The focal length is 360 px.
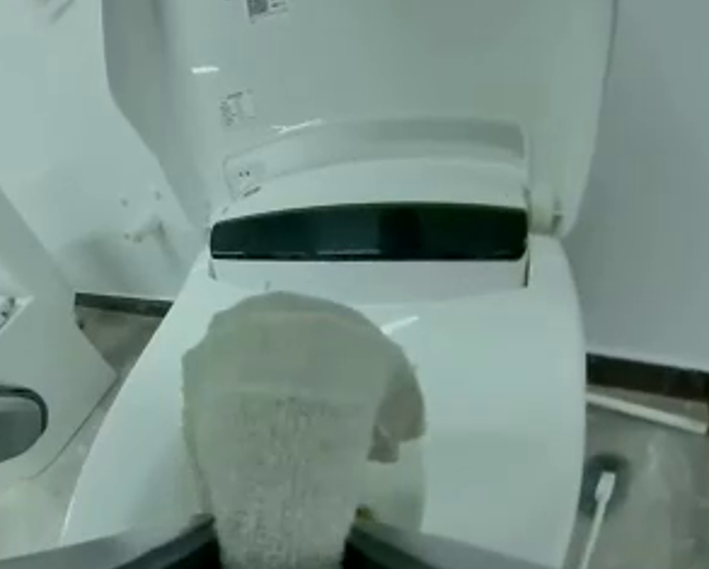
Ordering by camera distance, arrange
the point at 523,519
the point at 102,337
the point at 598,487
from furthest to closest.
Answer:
1. the point at 102,337
2. the point at 598,487
3. the point at 523,519

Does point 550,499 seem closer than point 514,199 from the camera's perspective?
Yes

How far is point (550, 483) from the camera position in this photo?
0.187 m

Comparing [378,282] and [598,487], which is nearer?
[378,282]

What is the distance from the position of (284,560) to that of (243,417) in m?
0.036

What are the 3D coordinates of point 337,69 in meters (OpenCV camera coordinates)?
(-0.010, -0.199, 0.322)

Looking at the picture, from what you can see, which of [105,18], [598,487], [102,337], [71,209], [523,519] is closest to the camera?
[523,519]

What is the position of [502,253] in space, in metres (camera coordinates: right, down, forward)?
(0.112, -0.025, 0.279)

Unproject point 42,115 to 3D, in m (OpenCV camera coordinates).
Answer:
(-0.781, -0.484, 0.716)

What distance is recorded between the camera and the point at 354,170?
371mm

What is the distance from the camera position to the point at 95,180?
0.821 m

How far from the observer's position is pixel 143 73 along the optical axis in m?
0.326

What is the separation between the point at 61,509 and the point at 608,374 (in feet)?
4.232

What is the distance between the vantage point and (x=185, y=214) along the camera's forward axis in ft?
1.280

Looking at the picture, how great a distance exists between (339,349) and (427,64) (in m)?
0.298

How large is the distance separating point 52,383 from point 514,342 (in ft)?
3.436

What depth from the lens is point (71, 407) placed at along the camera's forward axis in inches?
31.19

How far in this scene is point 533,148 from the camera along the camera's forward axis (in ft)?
0.997

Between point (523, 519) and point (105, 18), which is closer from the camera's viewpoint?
point (523, 519)

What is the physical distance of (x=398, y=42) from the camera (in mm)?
298

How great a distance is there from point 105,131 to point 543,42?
85.7 centimetres

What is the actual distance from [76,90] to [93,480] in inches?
33.40

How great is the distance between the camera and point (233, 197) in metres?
0.412
